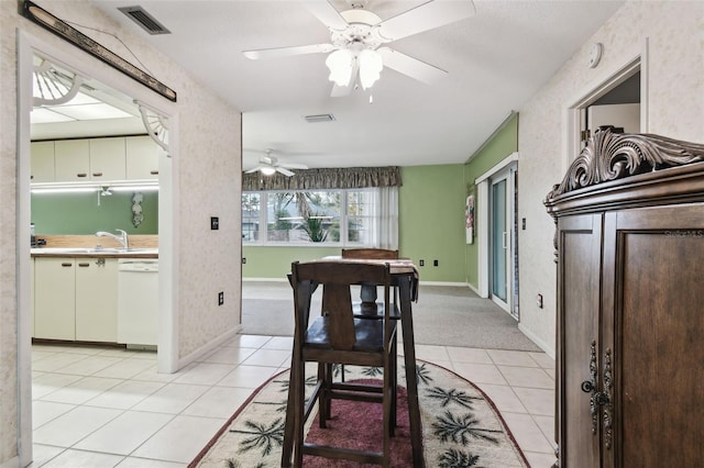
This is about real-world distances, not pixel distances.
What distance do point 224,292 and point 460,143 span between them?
3856 mm

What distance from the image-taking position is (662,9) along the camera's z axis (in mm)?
1652

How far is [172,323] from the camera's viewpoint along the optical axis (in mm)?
2508

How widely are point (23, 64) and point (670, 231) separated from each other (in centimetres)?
234

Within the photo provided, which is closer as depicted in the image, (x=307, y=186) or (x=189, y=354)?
(x=189, y=354)

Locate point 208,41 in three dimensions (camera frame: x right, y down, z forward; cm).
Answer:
(-97, -131, 227)

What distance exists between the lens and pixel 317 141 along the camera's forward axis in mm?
4875

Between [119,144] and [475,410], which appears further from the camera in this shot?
[119,144]

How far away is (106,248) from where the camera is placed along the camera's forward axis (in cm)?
368

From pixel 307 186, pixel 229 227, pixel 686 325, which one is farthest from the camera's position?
pixel 307 186

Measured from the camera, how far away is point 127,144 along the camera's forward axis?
11.1 feet

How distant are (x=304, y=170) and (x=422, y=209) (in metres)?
2.54

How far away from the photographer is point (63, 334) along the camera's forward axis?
3027 mm

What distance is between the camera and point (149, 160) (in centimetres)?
335

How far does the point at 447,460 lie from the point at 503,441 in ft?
1.17

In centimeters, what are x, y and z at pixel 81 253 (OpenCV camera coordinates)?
(-243, 17, 301)

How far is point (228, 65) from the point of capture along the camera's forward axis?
102 inches

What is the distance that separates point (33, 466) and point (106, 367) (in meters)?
1.19

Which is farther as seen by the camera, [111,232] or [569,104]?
[111,232]

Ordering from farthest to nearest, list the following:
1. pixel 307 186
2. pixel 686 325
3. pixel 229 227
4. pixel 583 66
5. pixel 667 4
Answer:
pixel 307 186 > pixel 229 227 > pixel 583 66 > pixel 667 4 > pixel 686 325

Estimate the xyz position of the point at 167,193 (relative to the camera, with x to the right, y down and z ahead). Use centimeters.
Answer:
(-139, -30, 252)

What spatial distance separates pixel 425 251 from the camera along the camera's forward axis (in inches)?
260

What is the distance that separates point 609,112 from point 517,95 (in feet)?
2.95
